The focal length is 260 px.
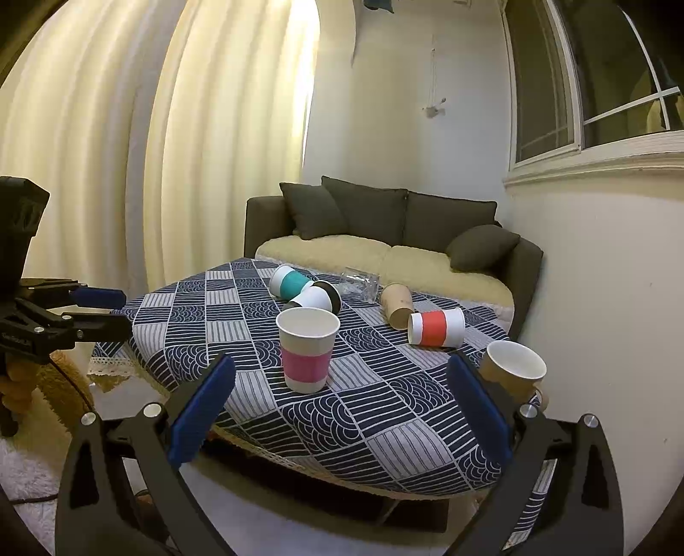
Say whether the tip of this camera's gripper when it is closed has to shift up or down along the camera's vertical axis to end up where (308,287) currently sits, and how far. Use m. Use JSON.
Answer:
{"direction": "up", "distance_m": 0.031}

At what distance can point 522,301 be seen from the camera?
0.882m

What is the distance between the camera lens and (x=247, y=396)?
294 mm

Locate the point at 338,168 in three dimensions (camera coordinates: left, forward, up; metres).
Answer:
(0.006, 1.662, 0.785)

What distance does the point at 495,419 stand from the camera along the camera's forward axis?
6.7cm

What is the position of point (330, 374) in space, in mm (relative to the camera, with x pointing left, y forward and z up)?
(12, 350, -124)

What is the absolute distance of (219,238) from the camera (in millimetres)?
1268

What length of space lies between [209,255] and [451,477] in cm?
132.9

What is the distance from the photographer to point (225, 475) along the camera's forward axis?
1.598 feet

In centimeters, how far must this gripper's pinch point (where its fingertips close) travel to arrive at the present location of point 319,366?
17.6

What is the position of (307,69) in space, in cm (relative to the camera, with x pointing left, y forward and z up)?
(23.8, 145.5, 159.1)

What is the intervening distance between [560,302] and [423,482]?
792 millimetres

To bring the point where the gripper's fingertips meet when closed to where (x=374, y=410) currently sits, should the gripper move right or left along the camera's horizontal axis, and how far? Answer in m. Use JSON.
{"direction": "right", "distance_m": 0.041}

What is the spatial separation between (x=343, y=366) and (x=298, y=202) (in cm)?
106.3

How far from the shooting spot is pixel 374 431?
0.259 meters

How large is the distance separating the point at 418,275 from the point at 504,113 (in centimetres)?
130.8

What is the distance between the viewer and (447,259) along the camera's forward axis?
1.199m

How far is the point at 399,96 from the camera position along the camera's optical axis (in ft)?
4.503

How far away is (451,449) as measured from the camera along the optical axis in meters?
0.233

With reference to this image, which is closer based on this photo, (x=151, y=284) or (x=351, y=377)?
(x=351, y=377)

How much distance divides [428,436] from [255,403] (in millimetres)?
210

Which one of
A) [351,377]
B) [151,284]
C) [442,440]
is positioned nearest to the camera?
[442,440]

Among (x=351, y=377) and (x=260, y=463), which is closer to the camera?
(x=351, y=377)

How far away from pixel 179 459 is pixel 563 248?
3.450 ft

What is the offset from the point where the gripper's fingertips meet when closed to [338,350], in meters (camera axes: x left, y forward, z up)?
(0.002, 0.285, -0.069)

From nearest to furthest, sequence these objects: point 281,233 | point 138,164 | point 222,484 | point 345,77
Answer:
point 222,484 < point 138,164 < point 281,233 < point 345,77

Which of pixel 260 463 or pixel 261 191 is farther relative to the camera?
pixel 261 191
